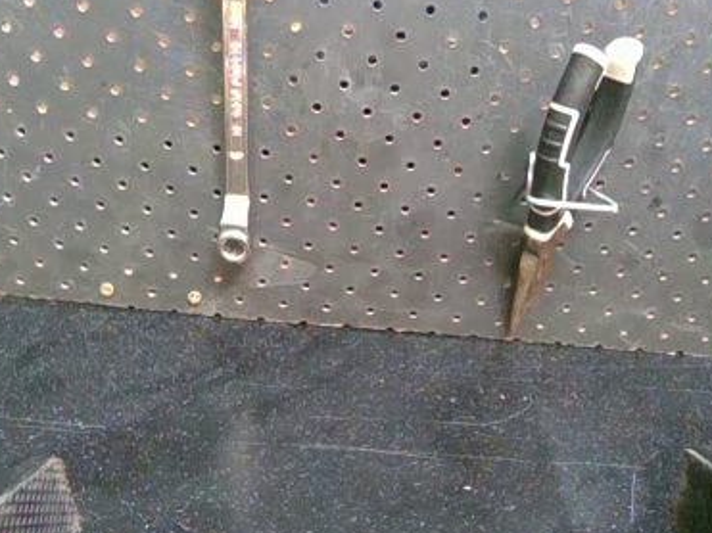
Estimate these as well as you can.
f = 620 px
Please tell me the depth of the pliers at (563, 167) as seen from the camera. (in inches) Estimated at 12.0 inches.
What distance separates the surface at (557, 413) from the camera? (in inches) Approximately 13.1 inches.
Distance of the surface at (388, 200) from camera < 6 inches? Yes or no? No.
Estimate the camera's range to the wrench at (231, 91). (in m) The wrench at (231, 91) sits about 0.314 metres away.
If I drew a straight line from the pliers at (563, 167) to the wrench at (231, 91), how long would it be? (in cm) Roughly 17.0 centimetres.
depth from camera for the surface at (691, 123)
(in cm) I'd estimate 31.8 centimetres.
